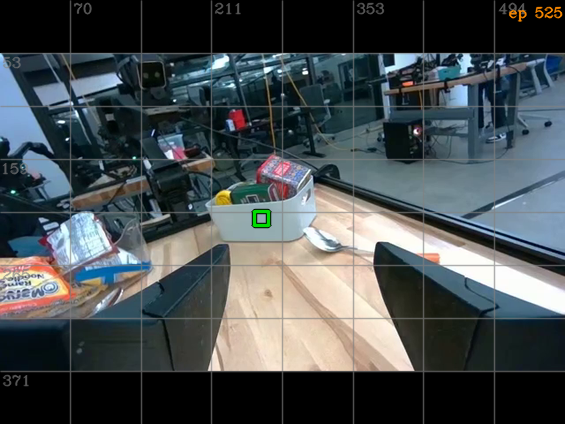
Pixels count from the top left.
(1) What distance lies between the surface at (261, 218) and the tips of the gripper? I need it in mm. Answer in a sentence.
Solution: The straight-line distance between the gripper tips and the surface at (261, 218) is 413 millimeters.
